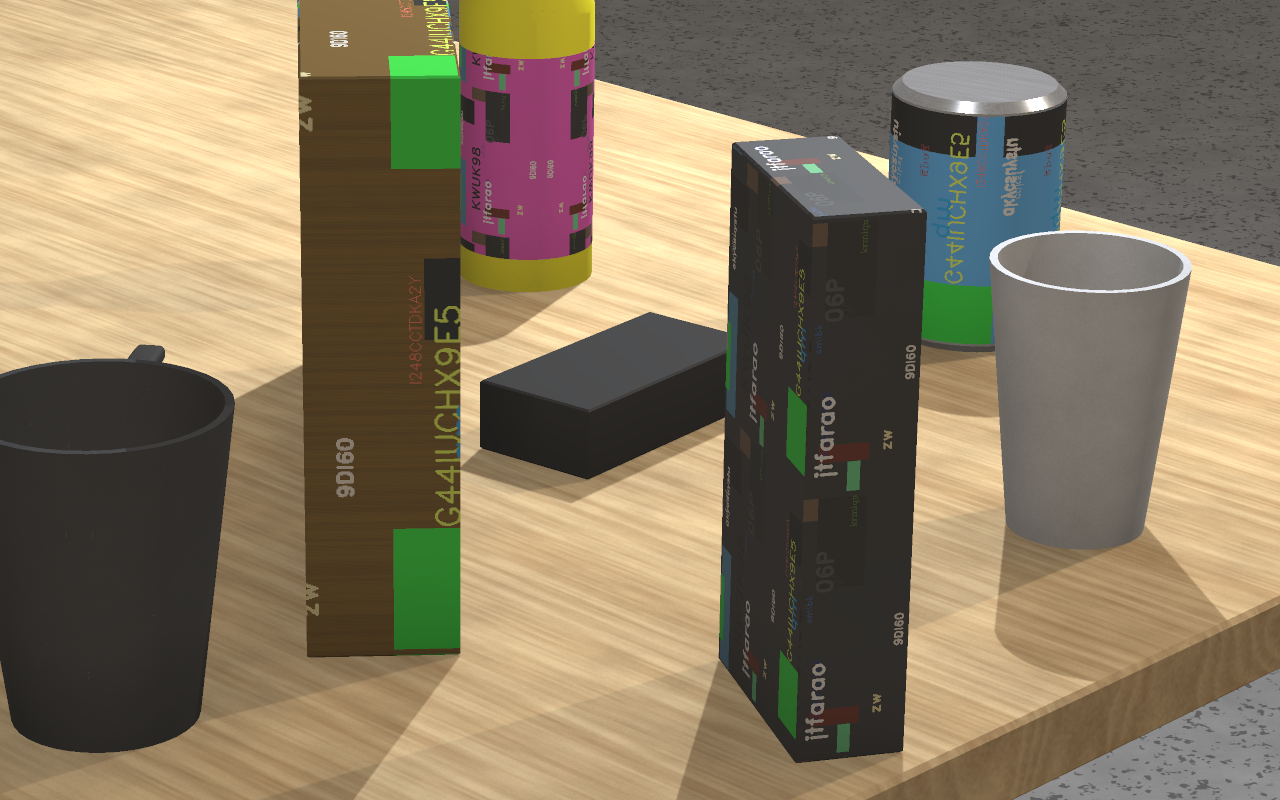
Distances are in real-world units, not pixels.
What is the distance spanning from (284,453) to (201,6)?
713mm

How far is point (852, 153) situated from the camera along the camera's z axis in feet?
4.026

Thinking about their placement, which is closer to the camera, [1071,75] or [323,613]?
[323,613]

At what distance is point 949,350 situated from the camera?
1609 mm

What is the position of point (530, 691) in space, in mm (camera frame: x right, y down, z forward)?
(-37, 98, 1275)

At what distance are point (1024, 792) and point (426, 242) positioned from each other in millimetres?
273

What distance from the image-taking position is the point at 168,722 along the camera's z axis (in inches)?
48.45

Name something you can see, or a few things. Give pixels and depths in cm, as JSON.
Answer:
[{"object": "box", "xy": [820, 443], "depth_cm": 118.8}]

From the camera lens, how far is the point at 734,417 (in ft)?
4.134

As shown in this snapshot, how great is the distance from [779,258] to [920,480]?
285 millimetres

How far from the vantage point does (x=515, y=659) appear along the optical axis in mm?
1299

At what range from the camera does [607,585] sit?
136.2cm

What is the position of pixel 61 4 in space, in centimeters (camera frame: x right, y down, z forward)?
(-32.8, -22.4, 214.1)

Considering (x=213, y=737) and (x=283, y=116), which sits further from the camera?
(x=283, y=116)

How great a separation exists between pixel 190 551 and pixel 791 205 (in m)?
0.222

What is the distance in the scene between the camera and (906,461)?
1.198m

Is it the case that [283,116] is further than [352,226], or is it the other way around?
[283,116]

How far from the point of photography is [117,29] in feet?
6.861
